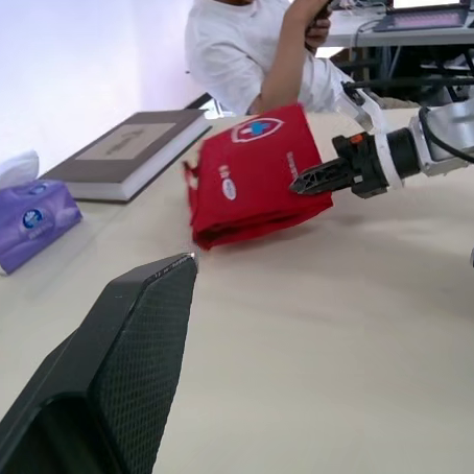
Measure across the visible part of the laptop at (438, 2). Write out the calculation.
Physical size: about 27.0 cm
Edges: (387, 2), (470, 2)
Apparent size = 470 - 387 = 83 px
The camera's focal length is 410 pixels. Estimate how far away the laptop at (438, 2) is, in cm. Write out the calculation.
Distance from the camera = focal length * physical size / apparent size = 410 * 27.0 / 83 = 133.4 cm
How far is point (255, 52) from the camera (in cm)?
101.1
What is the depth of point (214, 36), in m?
0.952
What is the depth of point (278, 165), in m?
0.429
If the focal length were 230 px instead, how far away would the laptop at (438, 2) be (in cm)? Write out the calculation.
Distance from the camera = focal length * physical size / apparent size = 230 * 27.0 / 83 = 74.8 cm
